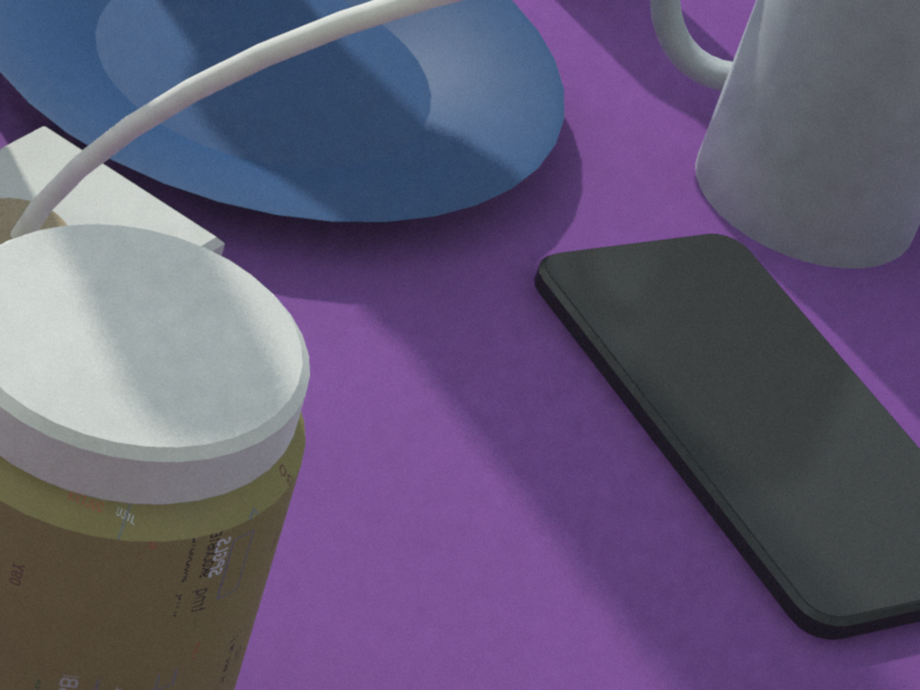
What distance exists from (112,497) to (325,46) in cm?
37.7

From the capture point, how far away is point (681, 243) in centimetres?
84.5

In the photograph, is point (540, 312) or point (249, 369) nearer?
point (249, 369)

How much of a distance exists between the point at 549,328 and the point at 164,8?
17.3 cm

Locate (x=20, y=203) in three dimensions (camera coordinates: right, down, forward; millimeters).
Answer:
(-116, -37, 734)

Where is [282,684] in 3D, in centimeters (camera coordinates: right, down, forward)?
(-4.3, 8.2, 66.9)

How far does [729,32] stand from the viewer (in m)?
0.970

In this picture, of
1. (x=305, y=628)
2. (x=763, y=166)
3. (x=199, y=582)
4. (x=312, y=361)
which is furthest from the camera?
(x=763, y=166)

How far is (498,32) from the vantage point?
0.904 metres

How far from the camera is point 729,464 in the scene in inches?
30.18

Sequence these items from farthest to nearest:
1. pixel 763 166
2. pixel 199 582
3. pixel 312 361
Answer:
pixel 763 166 > pixel 312 361 > pixel 199 582

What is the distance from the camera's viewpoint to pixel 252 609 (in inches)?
22.86

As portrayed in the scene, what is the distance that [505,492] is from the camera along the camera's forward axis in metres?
0.745

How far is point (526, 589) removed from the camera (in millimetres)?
717

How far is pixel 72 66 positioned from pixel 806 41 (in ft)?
0.722

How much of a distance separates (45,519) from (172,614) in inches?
1.42

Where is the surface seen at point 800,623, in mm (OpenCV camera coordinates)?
(90, 73, 730)

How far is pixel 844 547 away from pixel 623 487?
0.203ft

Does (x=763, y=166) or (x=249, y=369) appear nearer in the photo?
(x=249, y=369)

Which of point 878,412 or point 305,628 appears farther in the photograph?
point 878,412

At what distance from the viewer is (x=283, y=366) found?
55.7 centimetres

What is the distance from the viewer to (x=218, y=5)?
890 millimetres

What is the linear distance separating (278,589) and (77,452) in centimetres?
17.5
